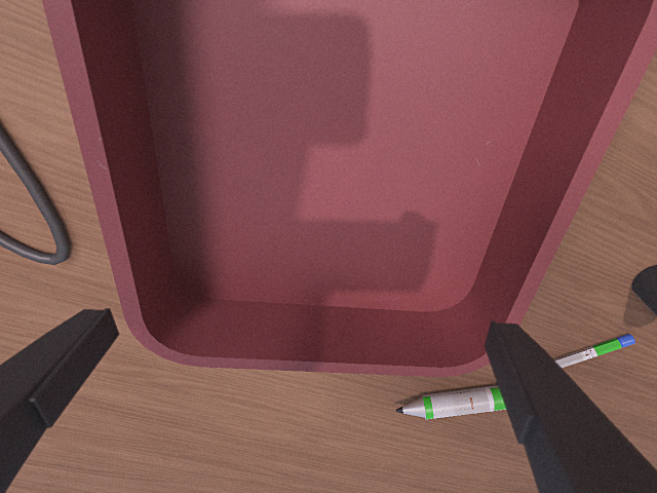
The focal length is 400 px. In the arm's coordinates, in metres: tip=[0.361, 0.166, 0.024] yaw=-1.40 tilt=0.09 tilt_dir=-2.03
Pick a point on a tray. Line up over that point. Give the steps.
Tray: pixel (342, 166)
Going straight down, the gripper lands at: (314, 159)
Offset right in the picture: about 0.014 m
Offset up in the picture: about -0.003 m
Picture right, in the arm's axes = (cos(yaw), sin(yaw)) = (cos(-1.40), sin(-1.40)) = (0.170, -0.985)
Picture up, in the arm's axes = (-sin(yaw), cos(yaw)) = (0.985, 0.170)
Move = offset right * picture right + offset up * picture up = 0.014 * (0.170, -0.985) + (-0.003) * (0.985, 0.170) = (-0.001, -0.014) m
Goal = tip + move = (0.361, 0.166) + (-0.001, -0.014) = (0.360, 0.152) m
Length of the move = sqrt((-0.001)^2 + (-0.014)^2) = 0.014 m
Already lined up (within 0.02 m)? 0.014 < 0.02, so yes
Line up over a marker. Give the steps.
Marker: pixel (455, 403)
Going straight down, the gripper lands at: (314, 159)
Offset right in the picture: about 0.095 m
Offset up in the picture: about -0.178 m
Picture right, in the arm's axes = (cos(yaw), sin(yaw)) = (cos(-1.40), sin(-1.40)) = (0.170, -0.985)
Picture up, in the arm's axes = (-sin(yaw), cos(yaw)) = (0.985, 0.170)
Move = offset right * picture right + offset up * picture up = 0.095 * (0.170, -0.985) + (-0.178) * (0.985, 0.170) = (-0.159, -0.124) m
Goal = tip + move = (0.361, 0.166) + (-0.159, -0.124) = (0.202, 0.042) m
Length of the move = sqrt((-0.159)^2 + (-0.124)^2) = 0.202 m
Already lined up (within 0.02 m)? 0.202 >= 0.02, so no
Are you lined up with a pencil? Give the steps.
Pencil: pixel (595, 350)
Going straight down, the gripper lands at: (314, 159)
Offset right in the picture: about 0.187 m
Offset up in the picture: about -0.134 m
Picture right, in the arm's axes = (cos(yaw), sin(yaw)) = (cos(-1.40), sin(-1.40)) = (0.170, -0.985)
Picture up, in the arm's axes = (-sin(yaw), cos(yaw)) = (0.985, 0.170)
Move = offset right * picture right + offset up * picture up = 0.187 * (0.170, -0.985) + (-0.134) * (0.985, 0.170) = (-0.100, -0.207) m
Goal = tip + move = (0.361, 0.166) + (-0.100, -0.207) = (0.261, -0.041) m
Length of the move = sqrt((-0.100)^2 + (-0.207)^2) = 0.230 m
Lined up (within 0.02 m)? 0.230 >= 0.02, so no
